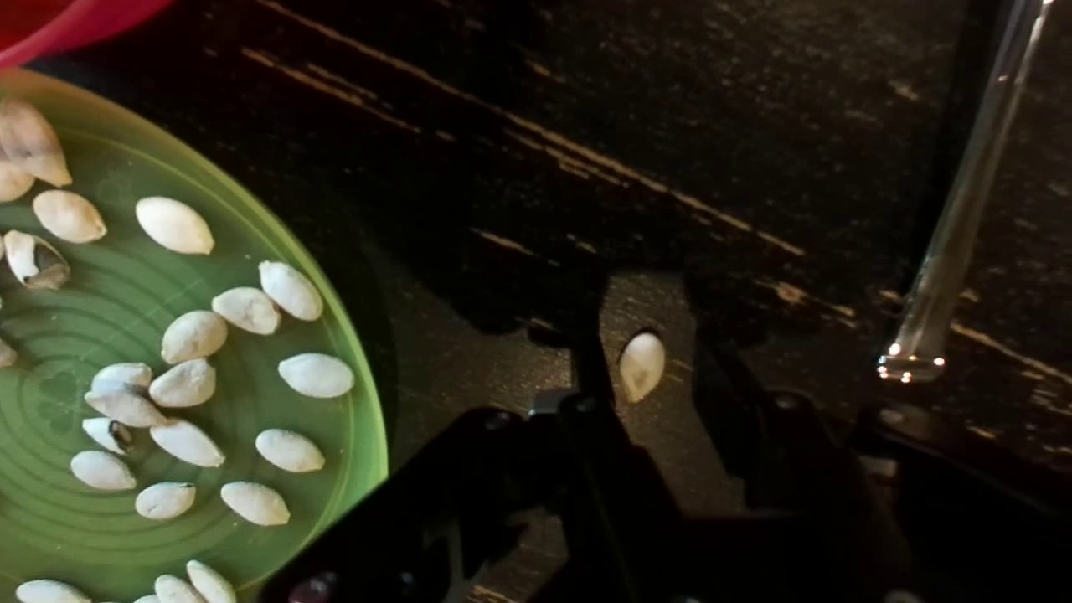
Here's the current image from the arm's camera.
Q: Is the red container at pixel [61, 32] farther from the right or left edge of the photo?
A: right
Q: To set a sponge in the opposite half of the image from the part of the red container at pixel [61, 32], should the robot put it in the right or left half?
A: right
